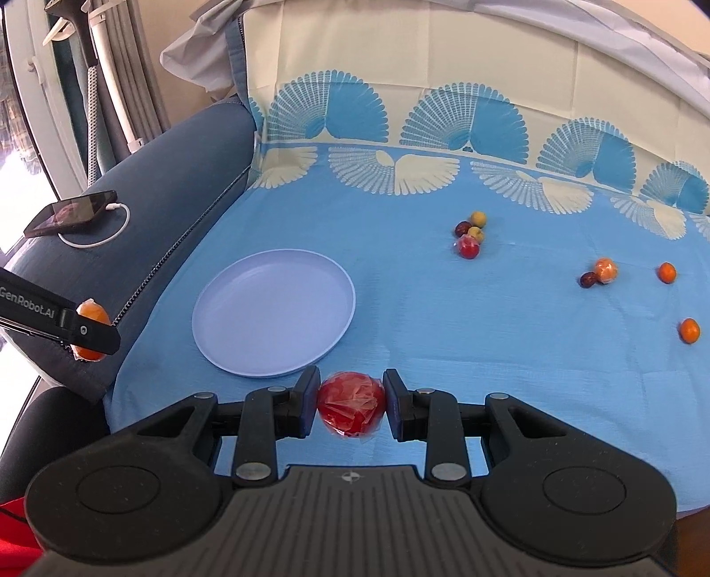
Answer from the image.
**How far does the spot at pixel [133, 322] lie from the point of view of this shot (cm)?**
37 centimeters

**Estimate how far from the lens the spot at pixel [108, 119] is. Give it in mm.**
646 millimeters

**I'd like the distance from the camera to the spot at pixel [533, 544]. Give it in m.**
0.03 meters

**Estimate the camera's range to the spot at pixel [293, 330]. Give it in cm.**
38 centimeters

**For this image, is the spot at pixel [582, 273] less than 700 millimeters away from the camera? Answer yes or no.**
yes

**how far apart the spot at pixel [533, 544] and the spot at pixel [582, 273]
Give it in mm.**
504 millimeters

